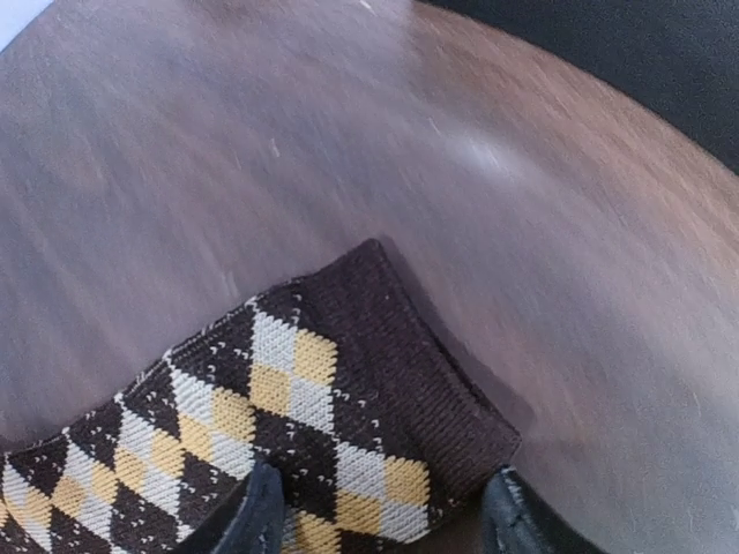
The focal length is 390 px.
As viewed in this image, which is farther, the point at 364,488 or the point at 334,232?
the point at 334,232

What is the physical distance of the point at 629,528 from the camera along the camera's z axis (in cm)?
8.3

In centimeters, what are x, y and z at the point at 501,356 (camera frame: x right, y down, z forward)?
(3.4, 2.2, 10.0)

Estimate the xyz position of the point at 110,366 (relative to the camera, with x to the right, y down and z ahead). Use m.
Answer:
(-0.084, 0.029, 0.102)

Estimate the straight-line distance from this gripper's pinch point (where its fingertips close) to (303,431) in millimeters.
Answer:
25

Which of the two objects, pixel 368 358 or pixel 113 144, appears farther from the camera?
pixel 113 144

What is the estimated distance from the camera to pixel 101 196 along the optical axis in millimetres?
120

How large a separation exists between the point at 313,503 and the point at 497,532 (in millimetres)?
46

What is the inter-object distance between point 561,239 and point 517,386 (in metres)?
0.046

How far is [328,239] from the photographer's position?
111mm

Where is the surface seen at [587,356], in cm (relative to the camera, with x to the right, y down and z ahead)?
(6.0, 2.3, 9.9)

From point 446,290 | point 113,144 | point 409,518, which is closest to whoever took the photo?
point 409,518

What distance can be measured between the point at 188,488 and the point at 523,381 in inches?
3.80

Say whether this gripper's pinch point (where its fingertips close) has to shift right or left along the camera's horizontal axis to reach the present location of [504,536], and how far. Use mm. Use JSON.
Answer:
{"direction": "right", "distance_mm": 25}

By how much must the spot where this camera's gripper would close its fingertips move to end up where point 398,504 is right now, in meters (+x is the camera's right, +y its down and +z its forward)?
(0.004, 0.003, -0.006)

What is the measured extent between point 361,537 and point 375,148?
0.112m

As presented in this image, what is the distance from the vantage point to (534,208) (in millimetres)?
112

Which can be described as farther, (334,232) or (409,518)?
(334,232)

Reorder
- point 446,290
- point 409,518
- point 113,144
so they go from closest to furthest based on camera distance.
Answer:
1. point 409,518
2. point 446,290
3. point 113,144

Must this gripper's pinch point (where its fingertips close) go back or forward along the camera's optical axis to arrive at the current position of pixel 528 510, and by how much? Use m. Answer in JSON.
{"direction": "back", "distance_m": 0.027}

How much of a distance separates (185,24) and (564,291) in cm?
19.5

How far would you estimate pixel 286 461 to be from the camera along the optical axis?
0.091 metres

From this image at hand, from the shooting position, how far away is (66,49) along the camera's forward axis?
5.97 inches

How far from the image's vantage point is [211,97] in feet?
0.424

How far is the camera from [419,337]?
0.099m

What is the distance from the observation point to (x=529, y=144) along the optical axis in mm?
119
